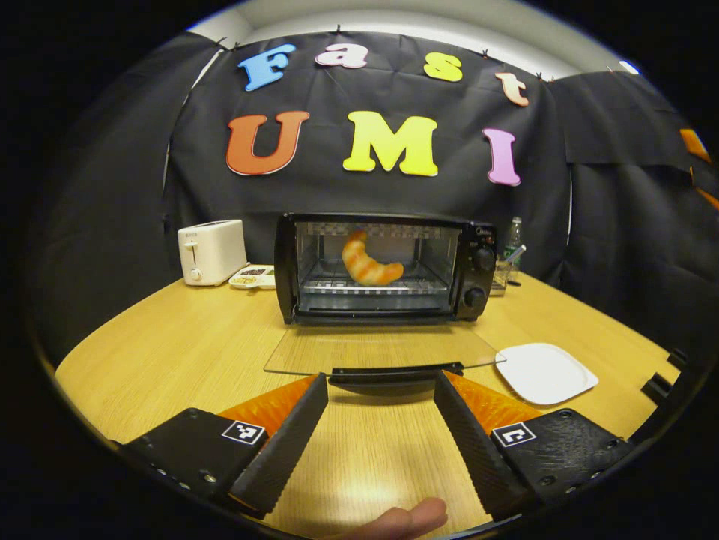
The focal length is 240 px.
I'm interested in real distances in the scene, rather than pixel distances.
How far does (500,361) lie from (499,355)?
0.018 metres

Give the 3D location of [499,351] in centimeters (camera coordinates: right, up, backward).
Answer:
(19.4, -13.1, -27.6)

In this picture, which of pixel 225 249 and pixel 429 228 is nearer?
pixel 429 228

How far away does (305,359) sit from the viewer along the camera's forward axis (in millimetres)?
274

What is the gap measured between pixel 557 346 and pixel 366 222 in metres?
0.366

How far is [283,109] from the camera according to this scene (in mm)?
640

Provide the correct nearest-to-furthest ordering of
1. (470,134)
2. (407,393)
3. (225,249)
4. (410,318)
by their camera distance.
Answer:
(407,393) → (410,318) → (225,249) → (470,134)

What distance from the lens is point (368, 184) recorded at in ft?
2.369

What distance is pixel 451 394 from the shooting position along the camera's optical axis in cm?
10.4

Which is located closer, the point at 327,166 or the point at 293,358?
the point at 293,358

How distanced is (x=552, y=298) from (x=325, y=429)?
0.585 metres

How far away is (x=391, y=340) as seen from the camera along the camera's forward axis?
0.322m

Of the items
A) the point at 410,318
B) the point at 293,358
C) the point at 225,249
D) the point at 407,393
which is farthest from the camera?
the point at 225,249

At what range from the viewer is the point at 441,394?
12.0cm

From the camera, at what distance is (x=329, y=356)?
283 mm

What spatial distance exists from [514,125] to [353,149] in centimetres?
71.4

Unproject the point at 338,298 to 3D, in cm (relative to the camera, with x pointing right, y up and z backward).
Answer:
(-3.4, -4.9, -36.7)

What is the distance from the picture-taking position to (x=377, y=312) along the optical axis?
350 millimetres

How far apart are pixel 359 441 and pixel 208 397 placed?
16.7 cm

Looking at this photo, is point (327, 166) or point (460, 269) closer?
point (460, 269)

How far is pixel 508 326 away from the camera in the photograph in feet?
1.116

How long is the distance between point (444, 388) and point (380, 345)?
0.653ft

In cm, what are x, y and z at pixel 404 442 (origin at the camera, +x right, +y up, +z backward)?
(3.3, -16.8, -15.2)
